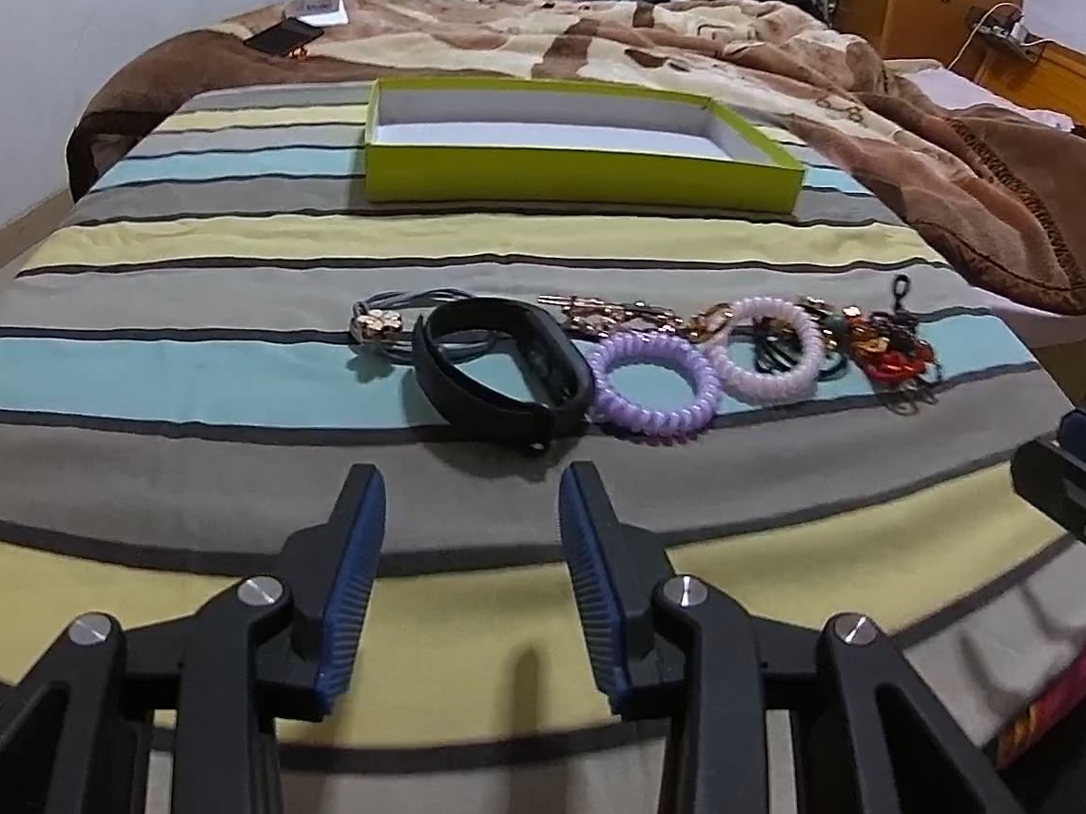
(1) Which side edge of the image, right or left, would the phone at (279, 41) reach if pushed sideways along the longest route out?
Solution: right
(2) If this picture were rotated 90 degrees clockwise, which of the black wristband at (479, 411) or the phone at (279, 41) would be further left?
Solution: the black wristband
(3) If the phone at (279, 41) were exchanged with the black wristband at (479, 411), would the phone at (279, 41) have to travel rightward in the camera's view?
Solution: yes
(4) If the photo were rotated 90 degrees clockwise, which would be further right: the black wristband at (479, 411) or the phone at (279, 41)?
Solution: the phone
